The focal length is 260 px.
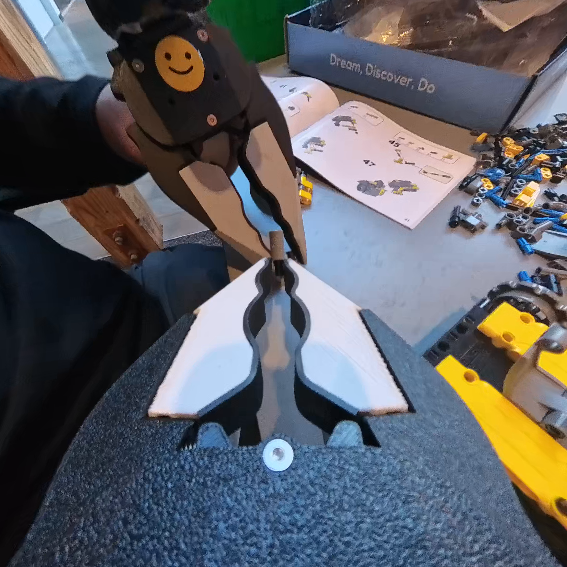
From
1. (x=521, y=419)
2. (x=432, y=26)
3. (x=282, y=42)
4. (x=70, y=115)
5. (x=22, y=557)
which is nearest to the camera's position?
(x=22, y=557)

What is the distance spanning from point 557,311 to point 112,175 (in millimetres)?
355

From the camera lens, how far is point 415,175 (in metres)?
0.266

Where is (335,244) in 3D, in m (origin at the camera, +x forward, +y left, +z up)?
(0.227, -0.045, 0.033)

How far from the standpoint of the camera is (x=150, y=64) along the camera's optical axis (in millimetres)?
141

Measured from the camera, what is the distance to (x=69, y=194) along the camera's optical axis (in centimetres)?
30.5

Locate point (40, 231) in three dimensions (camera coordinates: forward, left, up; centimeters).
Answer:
(22.8, 21.4, 4.5)

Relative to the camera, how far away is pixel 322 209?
0.827ft

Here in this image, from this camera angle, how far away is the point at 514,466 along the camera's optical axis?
0.348 ft

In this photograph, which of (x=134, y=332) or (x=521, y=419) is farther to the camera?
(x=134, y=332)

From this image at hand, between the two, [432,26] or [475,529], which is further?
[432,26]

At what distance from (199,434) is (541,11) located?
0.439 meters

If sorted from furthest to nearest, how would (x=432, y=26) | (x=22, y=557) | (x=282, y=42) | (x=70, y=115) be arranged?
1. (x=282, y=42)
2. (x=432, y=26)
3. (x=70, y=115)
4. (x=22, y=557)

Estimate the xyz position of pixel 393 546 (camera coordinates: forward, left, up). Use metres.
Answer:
(0.040, -0.017, -0.041)

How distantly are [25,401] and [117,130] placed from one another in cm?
19.7

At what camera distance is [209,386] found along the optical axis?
0.068 metres

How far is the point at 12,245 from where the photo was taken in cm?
18.4

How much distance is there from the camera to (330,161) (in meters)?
0.277

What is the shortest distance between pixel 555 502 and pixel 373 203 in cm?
22.0

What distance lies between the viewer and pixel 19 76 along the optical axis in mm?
601

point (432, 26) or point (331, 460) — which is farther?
point (432, 26)

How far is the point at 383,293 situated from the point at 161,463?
18.2cm

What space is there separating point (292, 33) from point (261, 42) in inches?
3.35
